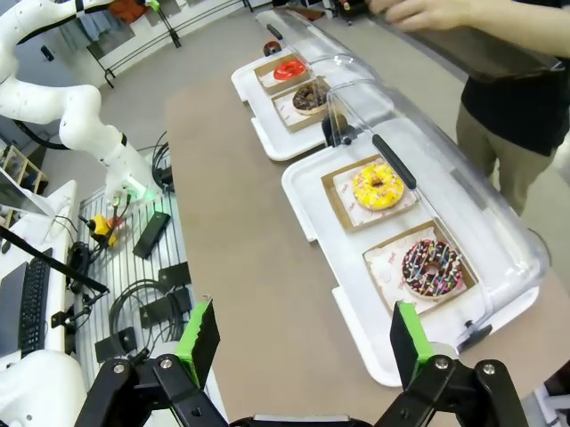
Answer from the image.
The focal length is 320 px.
Query: How far into the scene is the spot at (384, 220), counting from the camera? Roughly is fine. Tell me briefly.
Result: About 0.55 m from the camera.
Query: How far into the scene is the spot at (105, 69), counting from the camera? Roughly is fine. Tell me briefly.
Result: About 2.90 m from the camera.
Query: How far into the scene is the spot at (416, 261), counting from the camera? Roughly is fine. Tell me briefly.
Result: About 0.46 m from the camera.
Query: How far into the scene is the spot at (117, 143), counting from the camera? Roughly is fine. Tell me briefly.
Result: About 0.86 m from the camera.
Query: How far into the scene is the spot at (266, 89), counting from the camera? Roughly is fine. Tell me briefly.
Result: About 0.82 m from the camera.
Query: How far into the scene is the spot at (439, 173), counting from the camera? Roughly is fine. Tell me briefly.
Result: About 0.37 m from the camera.
Query: Distance of the spot at (117, 143) relative to the spot at (77, 342)? Roughly is fine. Tell me briefly.
Result: I get 0.61 m.
Query: Let me know the depth of the spot at (77, 342). Roughly is fine. Tell me briefly.
Result: 0.78 m, roughly.
